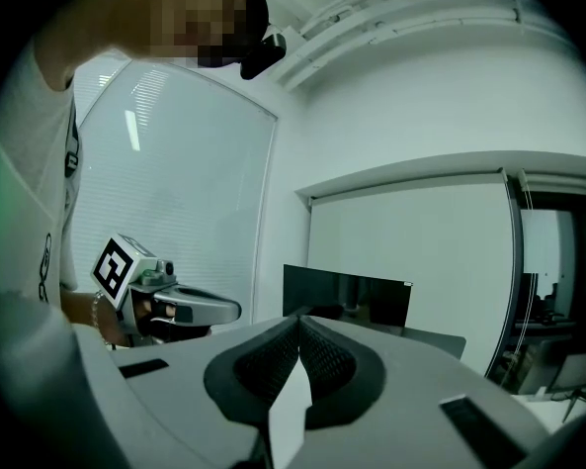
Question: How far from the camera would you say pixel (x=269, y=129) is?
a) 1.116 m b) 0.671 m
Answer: a) 1.116 m

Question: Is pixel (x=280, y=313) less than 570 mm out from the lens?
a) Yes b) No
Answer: b) No

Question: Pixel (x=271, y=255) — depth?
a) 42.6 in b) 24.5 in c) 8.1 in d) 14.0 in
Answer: a) 42.6 in

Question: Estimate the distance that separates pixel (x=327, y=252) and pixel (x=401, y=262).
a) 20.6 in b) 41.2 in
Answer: a) 20.6 in

